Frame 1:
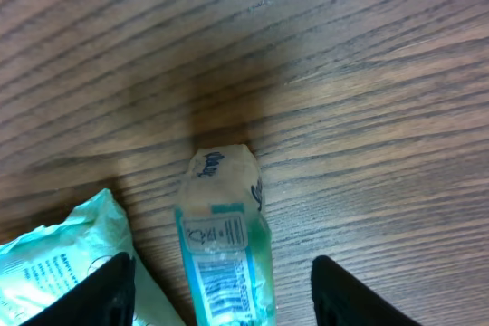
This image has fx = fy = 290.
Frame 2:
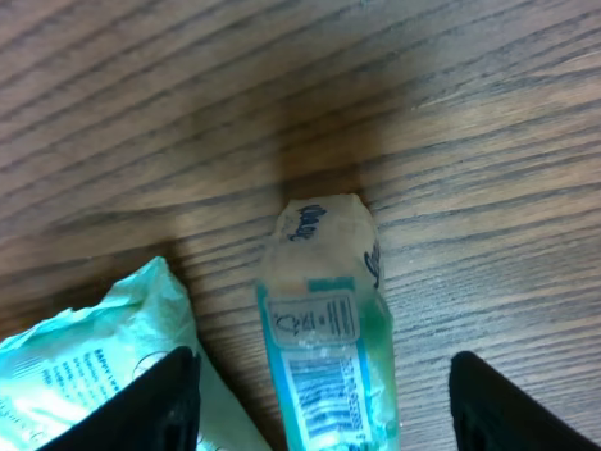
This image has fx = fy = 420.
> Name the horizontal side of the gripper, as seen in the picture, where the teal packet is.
Left
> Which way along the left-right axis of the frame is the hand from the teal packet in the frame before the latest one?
Right
